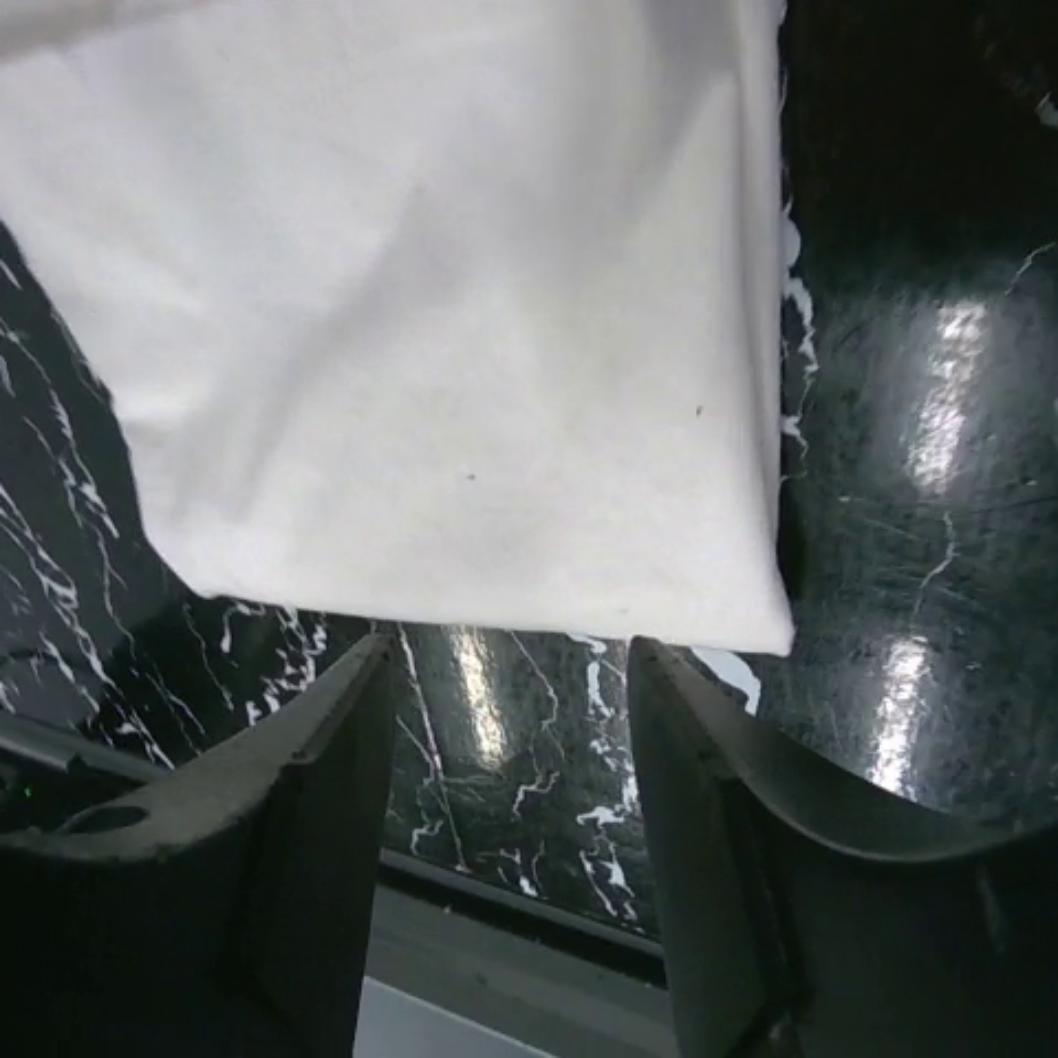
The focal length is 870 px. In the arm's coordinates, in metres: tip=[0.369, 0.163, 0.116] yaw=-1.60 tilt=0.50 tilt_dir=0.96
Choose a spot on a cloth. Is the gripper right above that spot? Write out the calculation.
Cloth: pixel (411, 276)
Where the gripper would land: (639, 460)
Gap right in the picture ≈ -0.061 m
Gap up in the picture ≈ 0.034 m
Picture right, in the arm's axes = (cos(yaw), sin(yaw)) = (cos(-1.60), sin(-1.60)) = (-0.029, -1.000)
Picture up, in the arm's axes = (-sin(yaw), cos(yaw)) = (1.000, -0.029)
Move = gap right · picture right + gap up · picture up = -0.061 · (-0.029, -1.000) + 0.034 · (1.000, -0.029) = (0.036, 0.060) m
Target = tip + move = (0.369, 0.163) + (0.036, 0.060) = (0.405, 0.223) m
Distance to move = √(0.036² + 0.060²) = 0.070 m
Lined up (within 0.02 m)? 0.070 ≥ 0.02, so no
